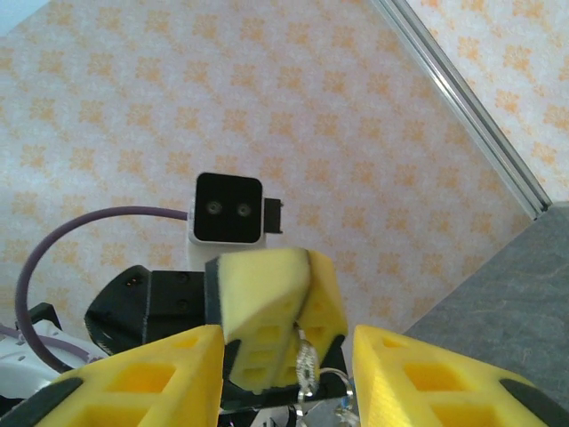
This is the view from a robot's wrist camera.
depth at the spot at (135, 366) (centimeters):
7
range to the small silvery key at (307, 360) (centimeters):
13
the spot at (382, 342)/the spot at (418, 234) closer to camera:
spot at (382, 342)
nearer to lens (the spot at (532, 245) / the spot at (536, 172)):
spot at (532, 245)
the spot at (373, 169) distance from viewpoint (centimeters):
73
the spot at (85, 127) distance to camera (centimeters):
68
Euclidean the small silvery key at (307, 360)–the spot at (536, 172) (centimeters):
78
